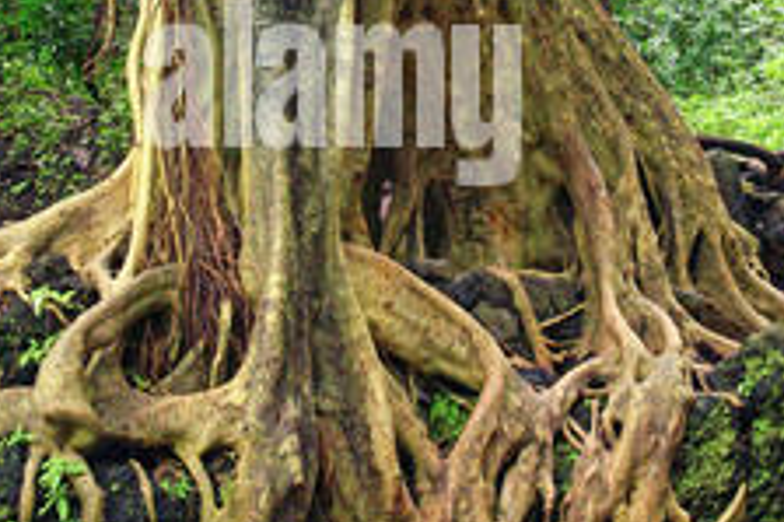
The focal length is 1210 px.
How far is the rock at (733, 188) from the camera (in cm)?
610.2
